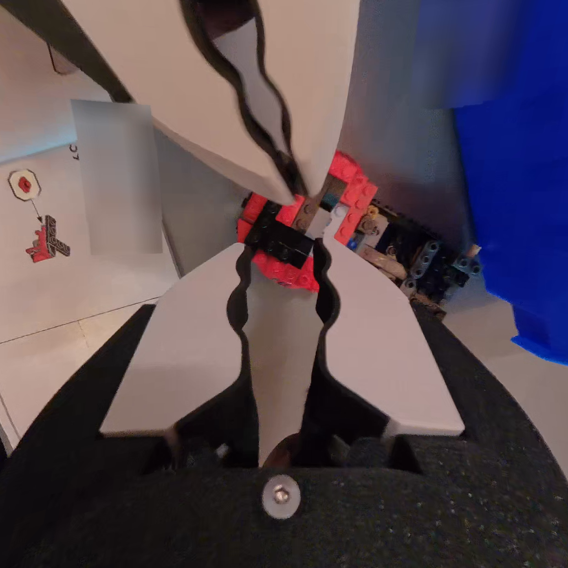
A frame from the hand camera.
**Measure the straight-line distance from the spot at pixel (300, 106) to the spot at pixel (284, 150). Give it in metres.**
0.095

**Which one is more distant from the lens: the spot at pixel (300, 106) or the spot at pixel (463, 259)?**
spot at pixel (463, 259)

**Is the spot at pixel (559, 130) more than 0.2 metres from where the picture was taken?**
no

